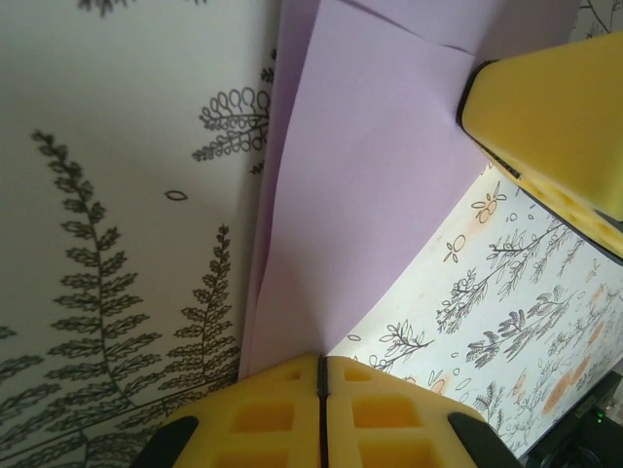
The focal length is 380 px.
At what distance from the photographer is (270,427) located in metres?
0.072

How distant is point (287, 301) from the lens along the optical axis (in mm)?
81

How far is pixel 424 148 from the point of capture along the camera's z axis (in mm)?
89

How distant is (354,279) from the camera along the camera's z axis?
0.300ft

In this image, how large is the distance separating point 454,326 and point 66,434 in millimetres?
116

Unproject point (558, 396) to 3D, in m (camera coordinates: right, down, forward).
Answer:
(0.191, 0.127, 0.295)

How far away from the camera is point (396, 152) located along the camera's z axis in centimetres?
8.4

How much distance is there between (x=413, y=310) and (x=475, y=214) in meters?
0.035

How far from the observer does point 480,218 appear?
11.8cm

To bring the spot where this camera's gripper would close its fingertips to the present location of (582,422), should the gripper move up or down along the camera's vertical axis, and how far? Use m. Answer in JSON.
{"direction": "down", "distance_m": 0.146}

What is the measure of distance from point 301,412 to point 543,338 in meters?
0.196

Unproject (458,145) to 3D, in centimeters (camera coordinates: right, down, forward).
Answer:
(3.6, -2.2, 9.6)

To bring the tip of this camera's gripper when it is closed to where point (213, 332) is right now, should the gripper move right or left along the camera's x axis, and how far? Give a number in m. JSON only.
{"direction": "left", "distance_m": 0.021}

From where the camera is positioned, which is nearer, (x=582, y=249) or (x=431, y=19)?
(x=431, y=19)

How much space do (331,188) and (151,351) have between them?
45 mm

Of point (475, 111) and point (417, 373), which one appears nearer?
point (475, 111)

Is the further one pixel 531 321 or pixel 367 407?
pixel 531 321

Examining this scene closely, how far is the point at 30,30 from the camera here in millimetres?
42

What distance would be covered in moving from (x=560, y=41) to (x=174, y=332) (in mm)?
126

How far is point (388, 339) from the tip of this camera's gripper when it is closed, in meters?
0.027

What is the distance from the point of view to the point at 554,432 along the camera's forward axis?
0.342 meters

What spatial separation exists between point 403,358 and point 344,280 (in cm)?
4.8

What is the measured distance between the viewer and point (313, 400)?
6.9 centimetres

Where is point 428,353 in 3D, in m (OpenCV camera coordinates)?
(0.039, 0.041, 0.130)

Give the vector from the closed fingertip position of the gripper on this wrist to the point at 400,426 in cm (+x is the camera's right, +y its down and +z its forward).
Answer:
(1.4, 0.2, -2.2)

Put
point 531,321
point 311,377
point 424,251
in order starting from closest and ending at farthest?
point 311,377, point 424,251, point 531,321

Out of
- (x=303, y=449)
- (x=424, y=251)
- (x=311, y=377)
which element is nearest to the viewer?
(x=303, y=449)
